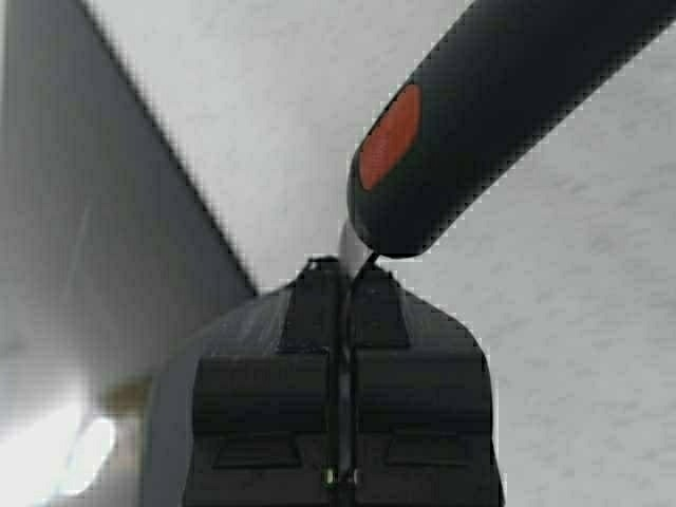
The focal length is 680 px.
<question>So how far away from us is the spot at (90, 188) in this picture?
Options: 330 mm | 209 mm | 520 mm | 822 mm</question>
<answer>330 mm</answer>
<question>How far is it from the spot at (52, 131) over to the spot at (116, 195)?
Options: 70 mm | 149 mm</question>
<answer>70 mm</answer>
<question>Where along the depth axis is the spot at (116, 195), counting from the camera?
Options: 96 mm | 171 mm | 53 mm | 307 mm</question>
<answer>307 mm</answer>
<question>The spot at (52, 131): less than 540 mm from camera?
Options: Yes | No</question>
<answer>Yes</answer>
